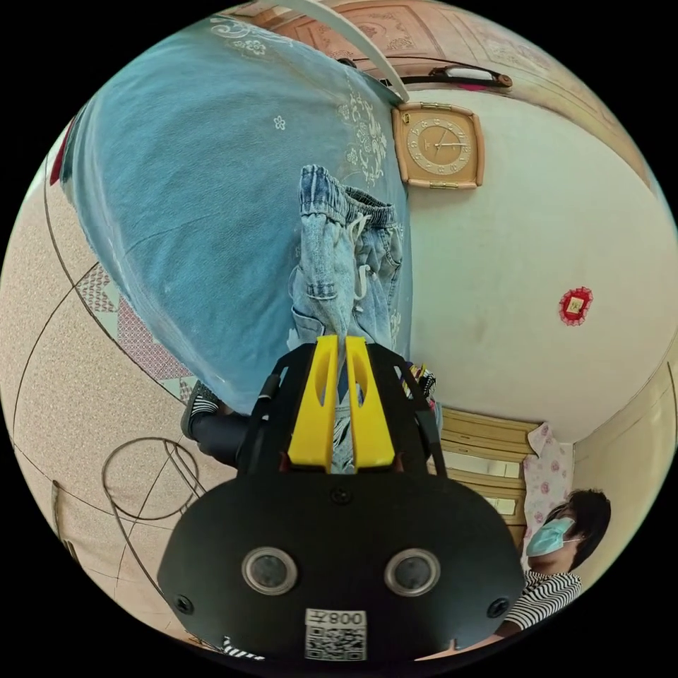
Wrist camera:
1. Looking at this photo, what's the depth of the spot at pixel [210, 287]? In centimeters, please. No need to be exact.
18
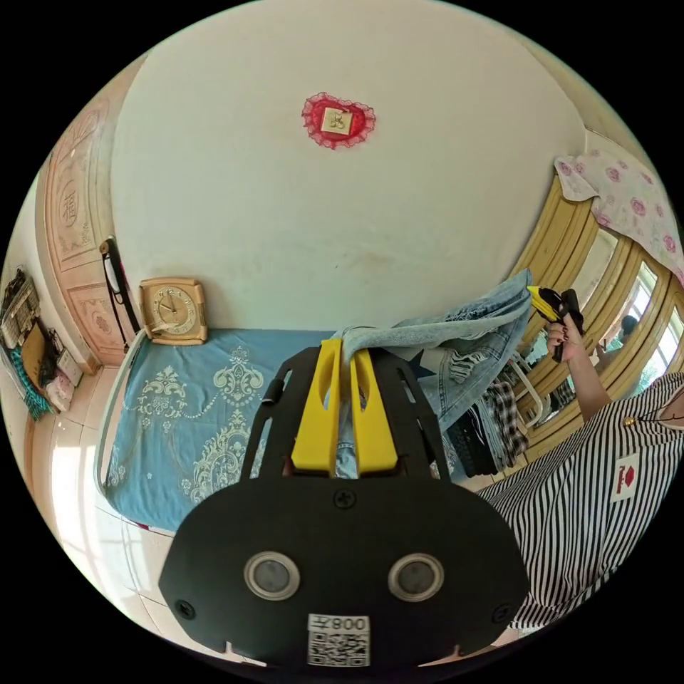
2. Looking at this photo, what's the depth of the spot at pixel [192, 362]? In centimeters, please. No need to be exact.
96
